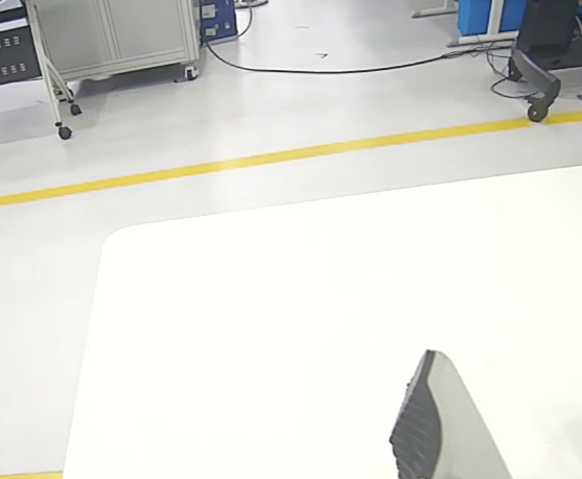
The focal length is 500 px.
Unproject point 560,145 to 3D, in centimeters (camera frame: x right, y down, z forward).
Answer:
(100.2, -34.0, 219.2)

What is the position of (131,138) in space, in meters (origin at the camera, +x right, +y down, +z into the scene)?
(-0.824, -0.535, 2.623)

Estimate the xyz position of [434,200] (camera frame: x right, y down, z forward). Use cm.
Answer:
(13.6, -3.5, 54.1)

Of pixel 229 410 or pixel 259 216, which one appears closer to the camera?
pixel 229 410

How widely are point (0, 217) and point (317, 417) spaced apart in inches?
83.32

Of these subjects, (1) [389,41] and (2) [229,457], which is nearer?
(2) [229,457]

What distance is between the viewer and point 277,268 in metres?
0.461

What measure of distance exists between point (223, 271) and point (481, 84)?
263.8cm

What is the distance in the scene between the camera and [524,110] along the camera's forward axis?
249.5 cm

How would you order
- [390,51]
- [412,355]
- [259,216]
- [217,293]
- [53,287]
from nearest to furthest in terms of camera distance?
1. [412,355]
2. [217,293]
3. [259,216]
4. [53,287]
5. [390,51]

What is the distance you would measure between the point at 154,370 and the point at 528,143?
2157 millimetres

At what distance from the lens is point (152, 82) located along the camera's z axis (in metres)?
3.340

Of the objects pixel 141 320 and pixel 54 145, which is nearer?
pixel 141 320

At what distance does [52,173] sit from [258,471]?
2.397m

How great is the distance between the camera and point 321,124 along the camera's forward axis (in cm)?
256.8

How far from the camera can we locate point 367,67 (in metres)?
3.201

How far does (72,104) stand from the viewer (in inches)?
119.48

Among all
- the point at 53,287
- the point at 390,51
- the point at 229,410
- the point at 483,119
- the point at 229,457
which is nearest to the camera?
the point at 229,457

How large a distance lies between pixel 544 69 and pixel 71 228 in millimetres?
2150

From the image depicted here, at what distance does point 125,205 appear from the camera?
204.4cm

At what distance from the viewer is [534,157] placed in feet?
7.005

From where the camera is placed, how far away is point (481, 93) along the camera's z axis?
268.8 centimetres

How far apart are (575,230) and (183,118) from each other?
253.5 cm
